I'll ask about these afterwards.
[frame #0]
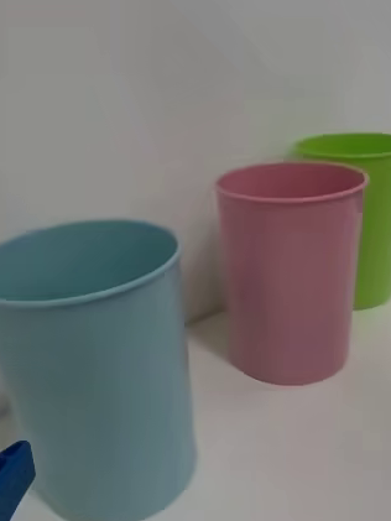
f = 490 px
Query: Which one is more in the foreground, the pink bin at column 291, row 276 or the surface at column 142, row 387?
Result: the surface at column 142, row 387
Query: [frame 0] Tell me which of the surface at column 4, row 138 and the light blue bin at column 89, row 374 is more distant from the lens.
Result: the surface at column 4, row 138
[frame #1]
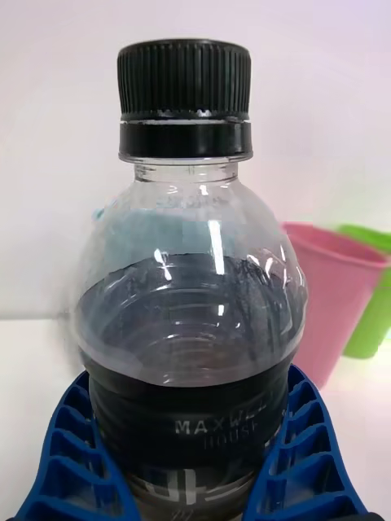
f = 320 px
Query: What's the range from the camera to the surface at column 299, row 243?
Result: about 42.1 cm
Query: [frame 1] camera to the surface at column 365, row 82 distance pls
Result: about 53.6 cm
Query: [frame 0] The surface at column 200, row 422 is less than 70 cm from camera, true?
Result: yes
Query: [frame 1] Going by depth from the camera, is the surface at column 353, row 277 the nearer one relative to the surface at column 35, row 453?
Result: no
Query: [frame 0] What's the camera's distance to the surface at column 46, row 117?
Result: about 49.9 cm
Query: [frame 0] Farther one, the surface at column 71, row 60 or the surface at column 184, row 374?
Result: the surface at column 71, row 60
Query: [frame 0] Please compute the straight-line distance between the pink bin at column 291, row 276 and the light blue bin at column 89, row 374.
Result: about 24.4 cm
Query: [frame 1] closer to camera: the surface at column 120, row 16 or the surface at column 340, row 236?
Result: the surface at column 120, row 16
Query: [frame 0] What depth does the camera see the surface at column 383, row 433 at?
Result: about 45.1 cm
